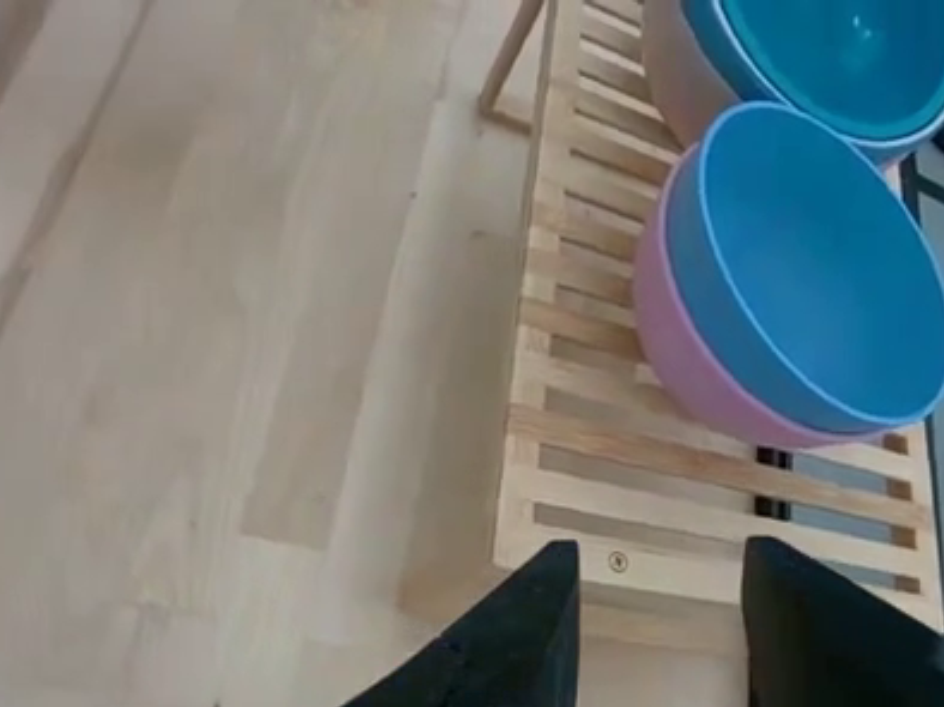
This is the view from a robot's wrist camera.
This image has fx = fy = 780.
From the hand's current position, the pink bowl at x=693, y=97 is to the right.
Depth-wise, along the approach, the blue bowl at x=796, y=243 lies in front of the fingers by 27.5 cm.
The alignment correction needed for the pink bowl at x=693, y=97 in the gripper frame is 4.2 cm to the right and 7.9 cm up.
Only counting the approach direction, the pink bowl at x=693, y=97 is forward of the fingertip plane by 31.5 cm.
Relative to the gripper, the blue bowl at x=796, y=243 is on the right.
